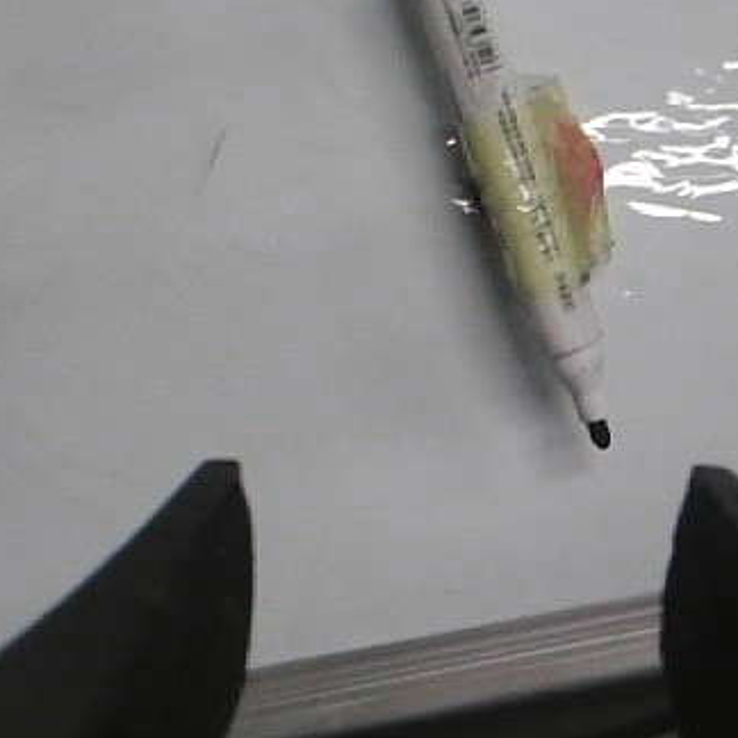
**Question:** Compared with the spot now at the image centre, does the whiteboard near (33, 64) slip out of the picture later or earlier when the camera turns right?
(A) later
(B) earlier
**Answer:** (B)

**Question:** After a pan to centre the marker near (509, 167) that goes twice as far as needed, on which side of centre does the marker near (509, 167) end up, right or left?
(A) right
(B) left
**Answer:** (B)

